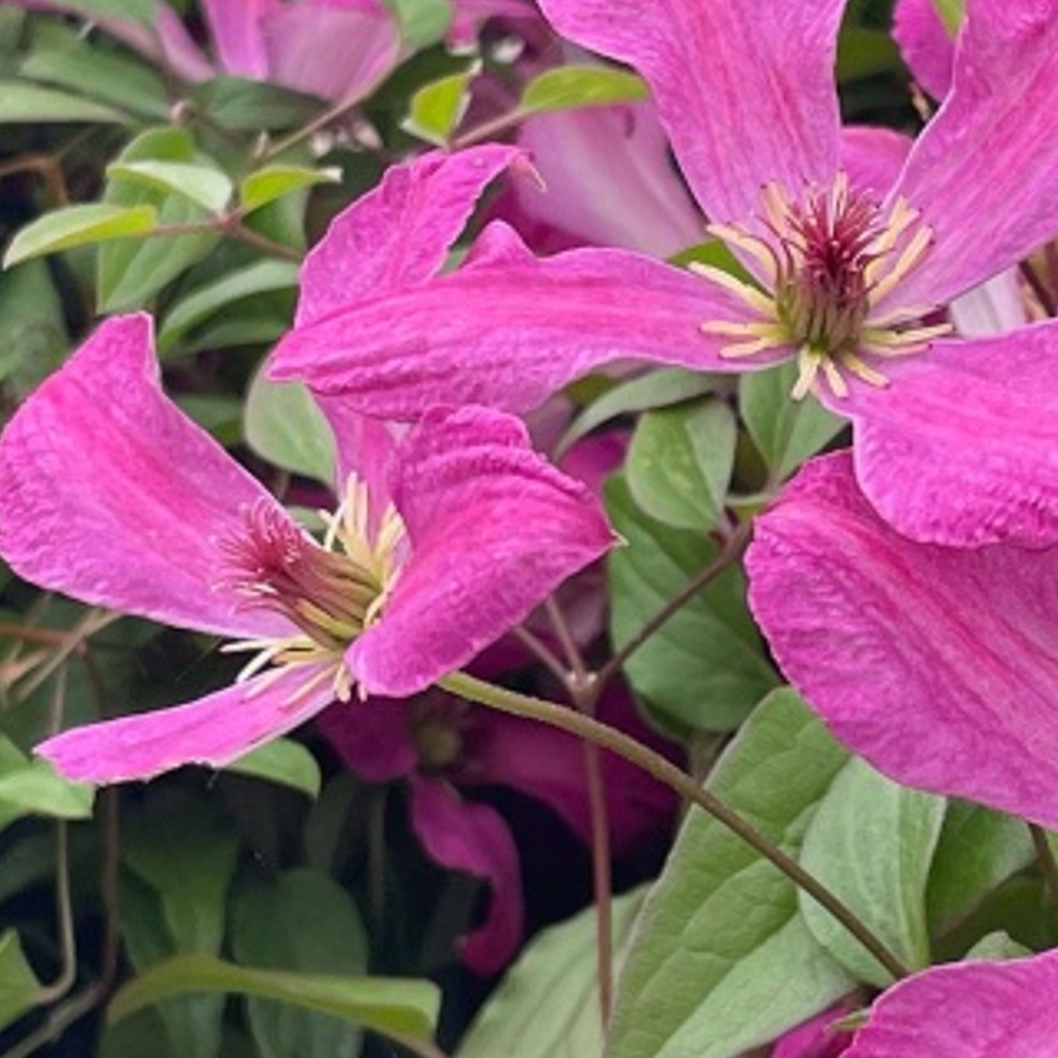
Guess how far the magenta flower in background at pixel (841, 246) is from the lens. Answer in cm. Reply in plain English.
The camera sees the magenta flower in background at pixel (841, 246) at a depth of 37.2 centimeters.
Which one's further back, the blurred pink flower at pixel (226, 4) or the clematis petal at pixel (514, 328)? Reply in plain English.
For the blurred pink flower at pixel (226, 4) versus the clematis petal at pixel (514, 328), the deeper object is the blurred pink flower.
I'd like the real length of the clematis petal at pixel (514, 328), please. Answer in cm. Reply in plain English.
The real-world length of the clematis petal at pixel (514, 328) comes to approximately 4.6 centimeters.
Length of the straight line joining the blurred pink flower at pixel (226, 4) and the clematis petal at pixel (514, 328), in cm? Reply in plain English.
Straight-line distance, the blurred pink flower at pixel (226, 4) to the clematis petal at pixel (514, 328): 23.6 centimeters.
